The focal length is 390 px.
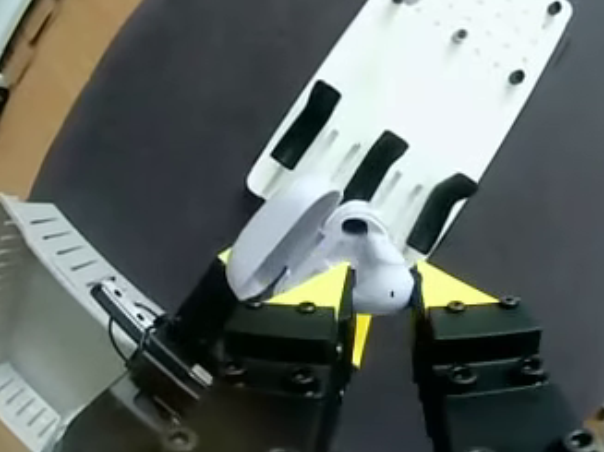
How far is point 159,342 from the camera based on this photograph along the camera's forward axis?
0.157 meters

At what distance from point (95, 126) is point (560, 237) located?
449 millimetres

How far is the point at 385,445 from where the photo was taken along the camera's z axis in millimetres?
366

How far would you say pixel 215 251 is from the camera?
0.341 m

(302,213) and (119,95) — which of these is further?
(119,95)

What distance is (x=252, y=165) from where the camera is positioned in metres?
0.321

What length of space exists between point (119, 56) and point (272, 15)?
15.6 centimetres

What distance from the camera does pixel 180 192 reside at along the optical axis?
13.18 inches

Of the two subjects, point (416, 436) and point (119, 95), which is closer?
point (119, 95)

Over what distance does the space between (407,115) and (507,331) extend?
245 millimetres

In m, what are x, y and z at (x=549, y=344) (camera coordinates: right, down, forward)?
(0.234, 0.135, 0.326)

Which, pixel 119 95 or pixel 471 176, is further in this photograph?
pixel 119 95

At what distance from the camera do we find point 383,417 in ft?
1.174

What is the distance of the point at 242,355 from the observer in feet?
0.281

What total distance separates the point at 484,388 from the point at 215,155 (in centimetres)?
29.1

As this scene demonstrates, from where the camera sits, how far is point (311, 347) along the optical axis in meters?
0.082

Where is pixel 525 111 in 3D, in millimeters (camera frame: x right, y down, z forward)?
(188, -92, 281)
